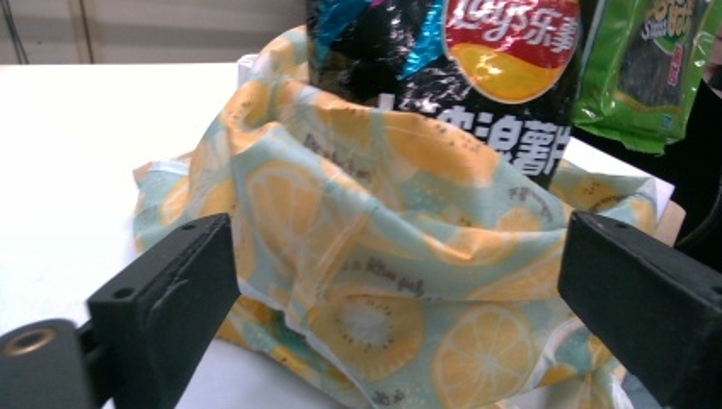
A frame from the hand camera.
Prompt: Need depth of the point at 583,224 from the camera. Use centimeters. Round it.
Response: 8

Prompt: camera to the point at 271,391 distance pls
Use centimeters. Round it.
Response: 17

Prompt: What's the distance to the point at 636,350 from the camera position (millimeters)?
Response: 66

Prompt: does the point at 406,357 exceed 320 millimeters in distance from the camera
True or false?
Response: false

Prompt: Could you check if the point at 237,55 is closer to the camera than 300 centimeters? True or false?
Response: true

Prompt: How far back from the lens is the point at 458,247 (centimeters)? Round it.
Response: 11

